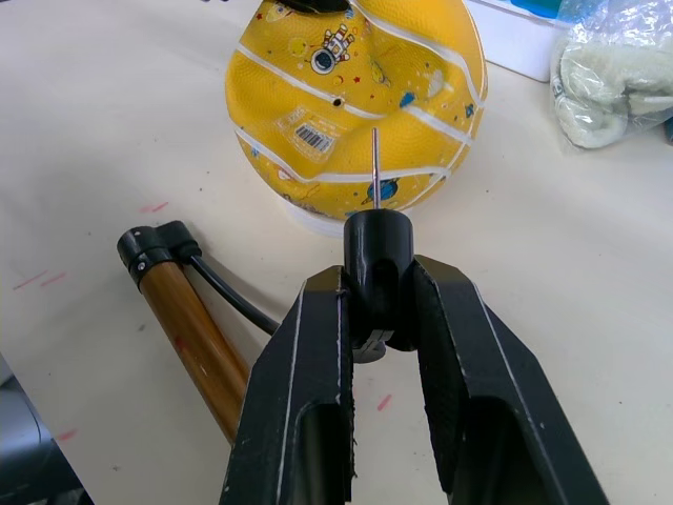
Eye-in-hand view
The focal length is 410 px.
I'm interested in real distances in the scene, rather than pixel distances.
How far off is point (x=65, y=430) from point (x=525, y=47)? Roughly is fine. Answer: Approximately 511mm.
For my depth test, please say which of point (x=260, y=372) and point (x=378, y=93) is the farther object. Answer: Point (x=378, y=93).
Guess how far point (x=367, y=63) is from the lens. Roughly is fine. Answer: Approximately 261mm.
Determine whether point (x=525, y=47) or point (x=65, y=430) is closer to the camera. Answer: Point (x=65, y=430).
